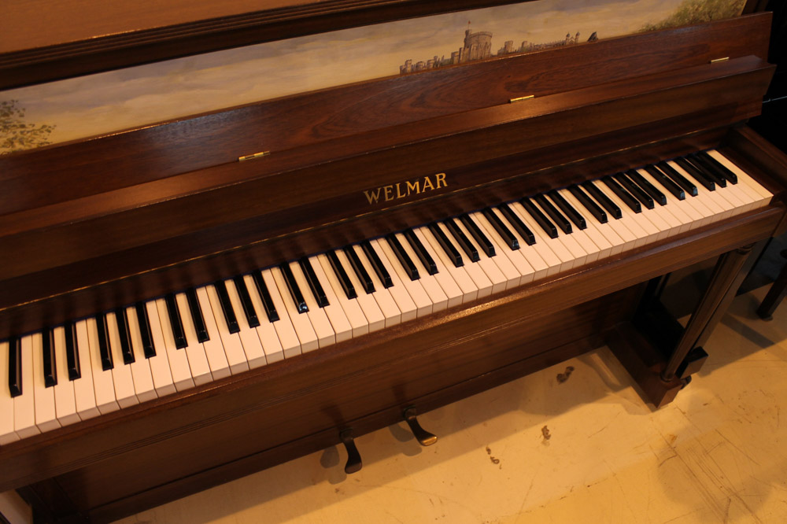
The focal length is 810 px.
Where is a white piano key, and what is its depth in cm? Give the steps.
Position in the image: (86, 374)
Opposite edges: (80, 320), (86, 419)
Span in pixels = √((86 - 80)² + (419 - 320)²) = 99 px
True span ≈ 14.1 cm
Distance from the camera = focal length × true span / span in pixels = 810 × 14.1 / 99 = 115.4 cm
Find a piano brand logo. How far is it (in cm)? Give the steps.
Position in the image: (406, 189)
Opposite edges: (366, 197), (445, 179)
Span in pixels = √((445 - 366)² + (197 - 179)²) = 81 px
True span ≈ 12.8 cm
Distance from the camera = focal length × true span / span in pixels = 810 × 12.8 / 81 = 128.0 cm
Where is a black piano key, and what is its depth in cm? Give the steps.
Position in the image: (14, 367)
Opposite edges: (14, 337), (15, 396)
Span in pixels = √((15 - 14)² + (396 - 337)²) = 59 px
True span ≈ 8.4 cm
Distance from the camera = focal length × true span / span in pixels = 810 × 8.4 / 59 = 115.3 cm
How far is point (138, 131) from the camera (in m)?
1.153
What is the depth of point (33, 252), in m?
1.110
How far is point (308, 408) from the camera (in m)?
1.606
